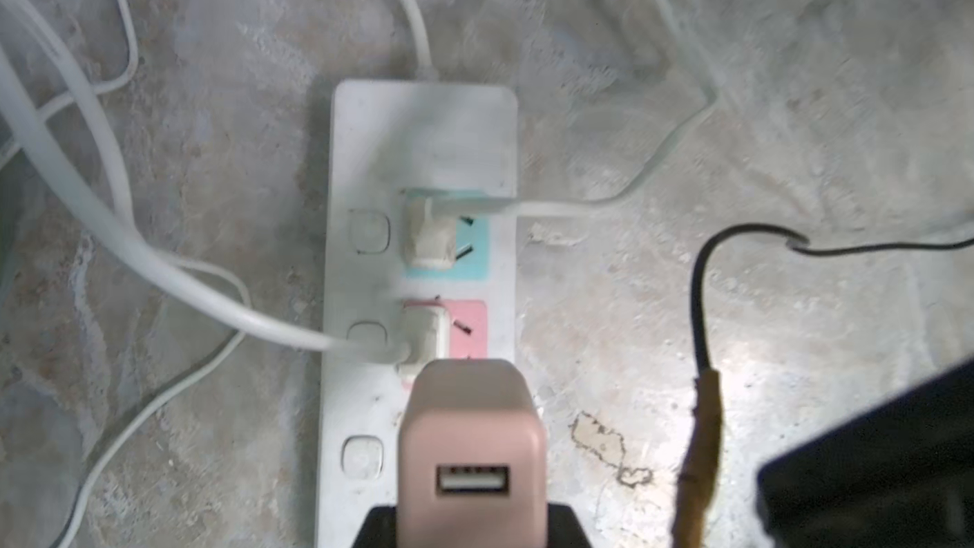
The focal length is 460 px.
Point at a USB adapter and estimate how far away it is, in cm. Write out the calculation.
Location: (470, 475)
Opposite edges: (397, 506), (546, 506)
Apparent size = 546 − 397 = 149 px
Physical size ≈ 2.4 cm
Distance from the camera = focal length × physical size ÷ apparent size = 460 × 2.4 ÷ 149 = 7.4 cm
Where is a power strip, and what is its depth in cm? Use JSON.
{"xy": [424, 144], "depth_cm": 19.0}
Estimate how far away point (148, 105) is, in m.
0.214
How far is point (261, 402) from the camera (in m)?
0.209
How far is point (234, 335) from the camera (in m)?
0.207
